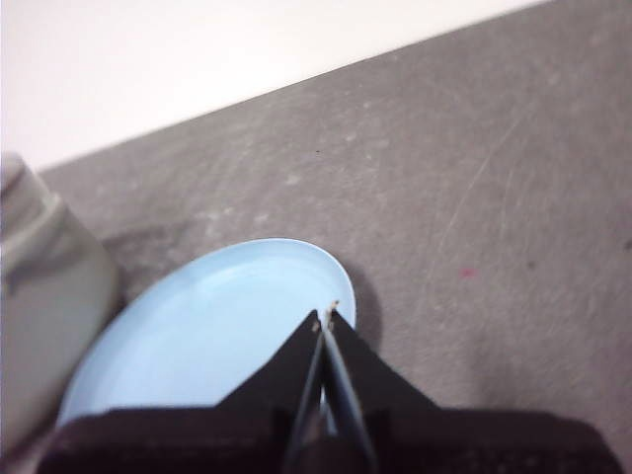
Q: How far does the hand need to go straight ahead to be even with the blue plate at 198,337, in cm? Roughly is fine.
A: 16
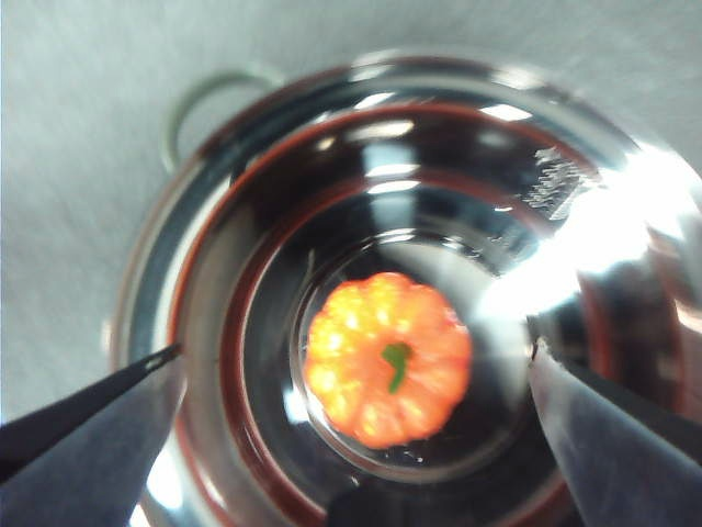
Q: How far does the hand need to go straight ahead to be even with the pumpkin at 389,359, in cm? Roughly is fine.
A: 6
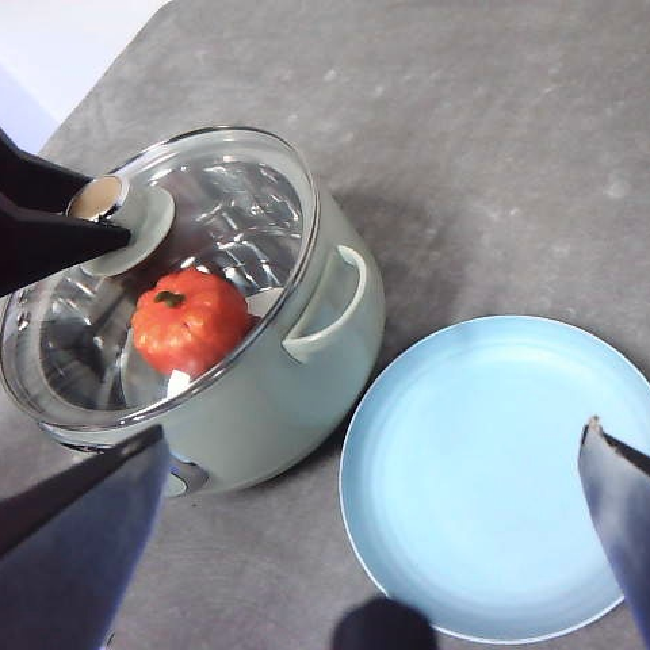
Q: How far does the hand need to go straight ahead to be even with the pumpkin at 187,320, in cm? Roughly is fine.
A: 26
